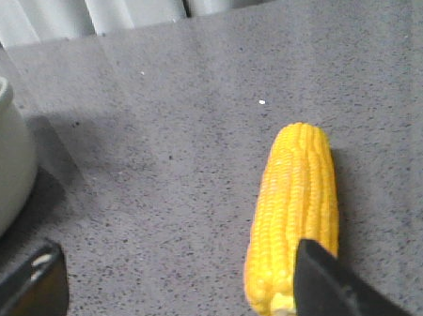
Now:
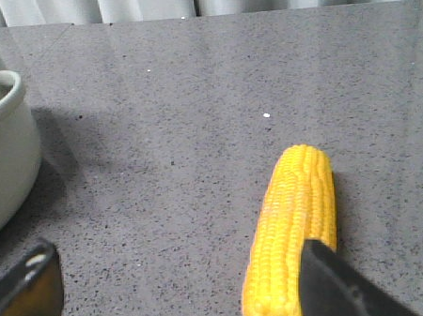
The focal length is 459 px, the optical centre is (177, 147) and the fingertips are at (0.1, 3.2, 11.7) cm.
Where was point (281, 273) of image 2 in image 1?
[281, 247]
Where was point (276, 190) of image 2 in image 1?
[273, 168]
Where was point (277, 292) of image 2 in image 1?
[278, 266]
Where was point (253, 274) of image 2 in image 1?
[253, 251]
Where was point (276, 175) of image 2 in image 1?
[273, 154]
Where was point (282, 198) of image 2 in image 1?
[279, 175]
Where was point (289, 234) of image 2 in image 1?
[287, 208]
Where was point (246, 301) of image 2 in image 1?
[248, 279]
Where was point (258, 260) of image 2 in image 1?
[258, 237]
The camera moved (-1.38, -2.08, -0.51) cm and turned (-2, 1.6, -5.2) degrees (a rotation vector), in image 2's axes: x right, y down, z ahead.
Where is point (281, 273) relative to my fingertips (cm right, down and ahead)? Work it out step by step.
Same point in image 1: (281, 247)
Lens distortion: small
Corrected for the turn = (281, 247) rotated by (2, -1.6, 5.2) degrees = (258, 238)
Disparity in y = 238 - 273 = -35 px
Pixels from centre = 238 - 147 = 91 px
Depth = (focal length * move down - pixels from centre * move ahead) / disparity = (459 * (-2.08) - 91 * (-0.51)) / (-35) = (-954.72 - (-46.41)) / (-35) = -908.31 / (-35) = 26.0 cm
Right of the camera = (x - centre x) * depth / focal length = (281 - 177) * 26.0 / 459 = 5.9 cm
Down from the camera = (y - centre y) * depth / focal length = (273 - 147) * 26.0 / 459 = 7.1 cm
Offset = (right, down, depth) - fingertips = (5.9, 7.1, 26.0) - (0.1, 3.2, 11.7) = (5.8, 3.9, 14.3) cm
Is that point where the fingertips would close? no
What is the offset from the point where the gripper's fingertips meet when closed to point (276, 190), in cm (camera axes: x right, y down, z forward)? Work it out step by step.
Same point in image 1: (273, 168)
Lens distortion: small
Corrected for the turn = (273, 168) rotated by (2, -1.6, 5.2) degrees = (258, 160)
Disparity in y = 160 - 190 = -30 px
Pixels from centre = 160 - 147 = 13 px
Depth = (focal length * move down - pixels from centre * move ahead) / disparity = (459 * (-2.08) - 13 * (-0.51)) / (-30) = (-954.72 - (-6.63)) / (-30) = -948.09 / (-30) = 31.6 cm
Right of the camera = (x - centre x) * depth / focal length = (276 - 177) * 31.6 / 459 = 6.8 cm
Down from the camera = (y - centre y) * depth / focal length = (190 - 147) * 31.6 / 459 = 3.0 cm
Offset = (right, down, depth) - fingertips = (6.8, 3.0, 31.6) - (0.1, 3.2, 11.7) = (6.7, -0.2, 19.9) cm
Is that point where the fingertips would close? no
